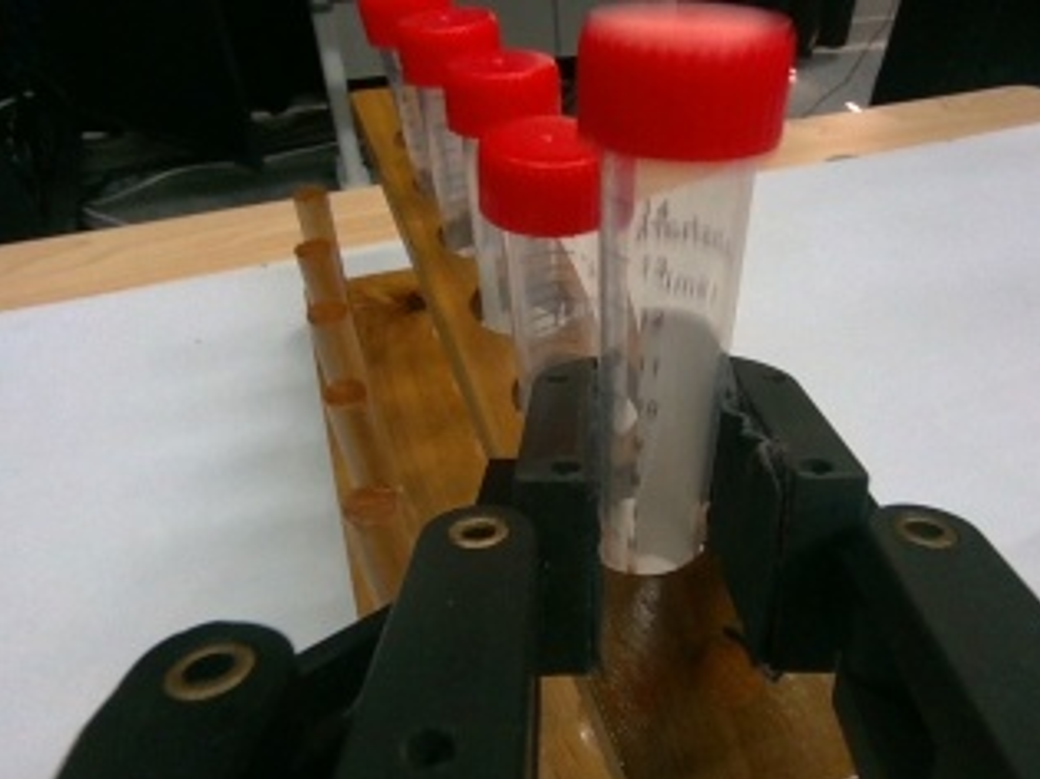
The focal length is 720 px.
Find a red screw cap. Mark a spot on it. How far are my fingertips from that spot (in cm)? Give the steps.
Where the fingertips would meet: at (652, 445), depth: about 11.4 cm
Red screw cap: at (681, 64), depth: about 6.2 cm
Ahead = object depth - fingertip depth = 6.2 - 11.4 = -5.2 cm
Right of the fingertips: about -0.2 cm
Down from the fingertips: about -3.6 cm
Straight-line distance = sqrt(ahead^2 + right^2 + down^2) = sqrt((-5.2)^2 + (-0.2)^2 + (-3.6)^2) = 6.3 cm
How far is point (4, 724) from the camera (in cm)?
16.7
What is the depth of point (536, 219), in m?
0.094
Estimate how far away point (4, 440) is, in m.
0.233
